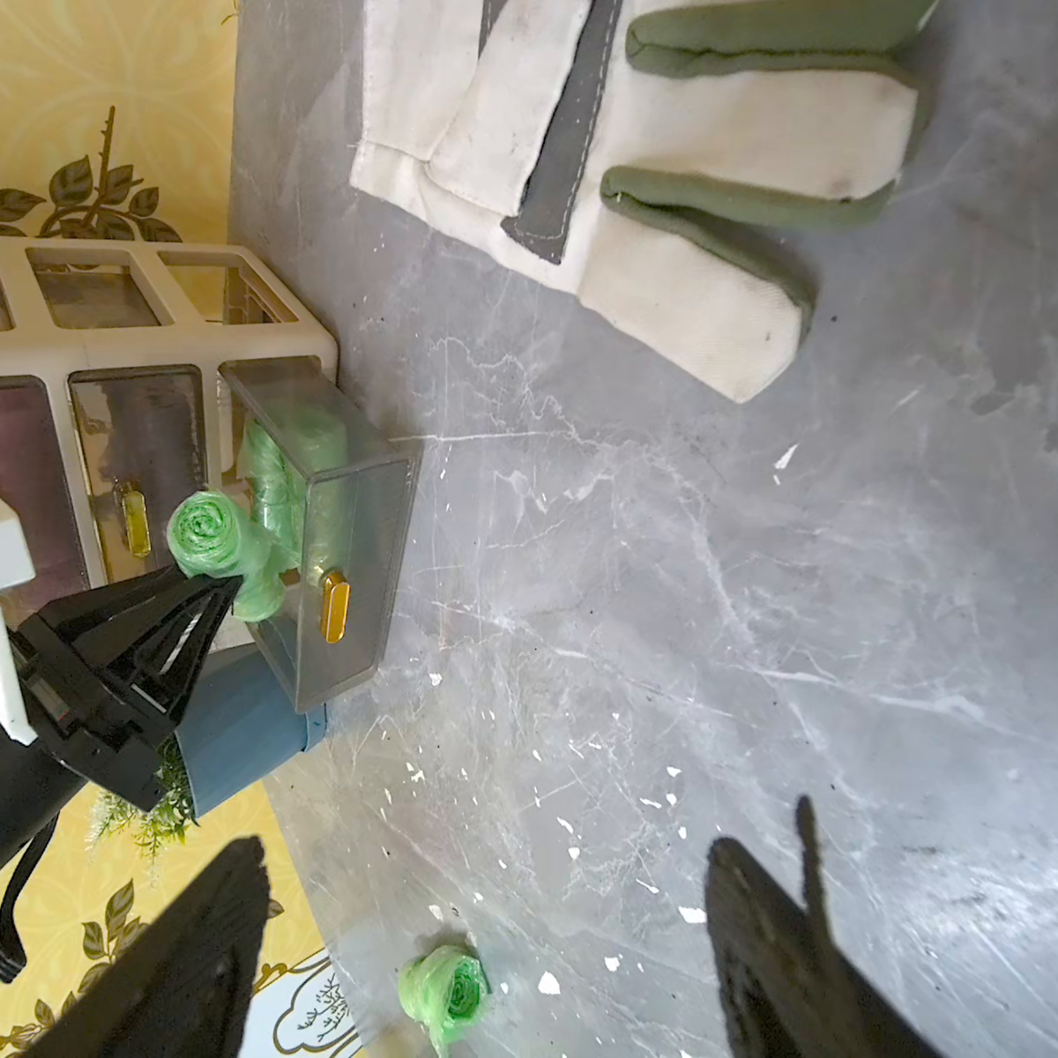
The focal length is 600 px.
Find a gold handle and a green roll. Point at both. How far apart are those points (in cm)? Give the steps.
Gold handle: pixel (337, 592), depth: about 34.1 cm
Green roll: pixel (443, 982), depth: about 41.4 cm
Difference across the image: about 26.6 cm
Depth difference = 41.4 - 34.1 = 7.3 cm
Distance = sqrt(difference across the image^2 + depth difference^2) = sqrt(26.6^2 + 7.3^2) = 27.6 cm
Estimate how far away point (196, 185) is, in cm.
51.2
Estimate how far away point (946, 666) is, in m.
0.160
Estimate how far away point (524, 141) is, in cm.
22.1
